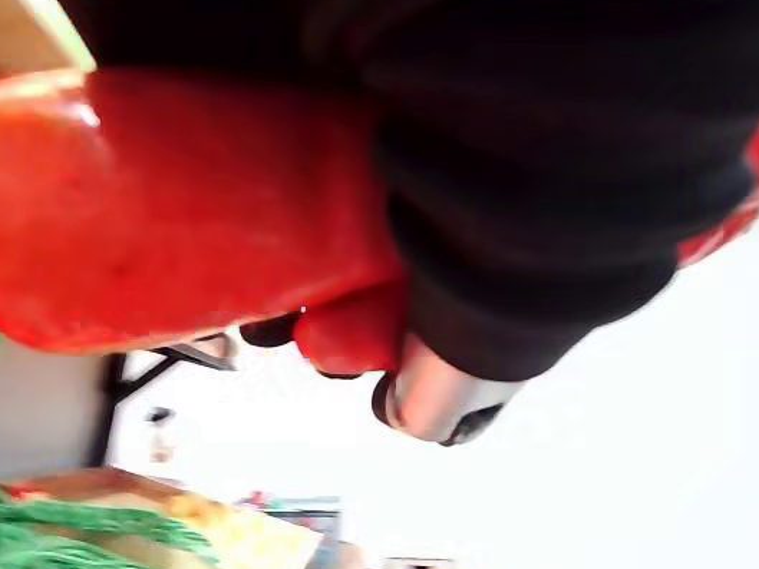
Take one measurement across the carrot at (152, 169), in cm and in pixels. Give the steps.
Physical size ≈ 4.8 cm
Endpoints: (139, 347), (160, 73)
Size in pixels = √((160 − 139)² + (347 − 73)²) = 275 px
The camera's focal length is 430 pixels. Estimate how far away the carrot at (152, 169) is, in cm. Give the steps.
Depth = focal length × physical size / size in pixels = 430 × 4.8 / 275 = 7.5 cm
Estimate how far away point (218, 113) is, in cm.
7.0
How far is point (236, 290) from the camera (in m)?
0.079
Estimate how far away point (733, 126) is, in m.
0.044
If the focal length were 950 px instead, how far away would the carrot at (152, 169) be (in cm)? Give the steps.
Depth = focal length × physical size / size in pixels = 950 × 4.8 / 275 = 16.6 cm
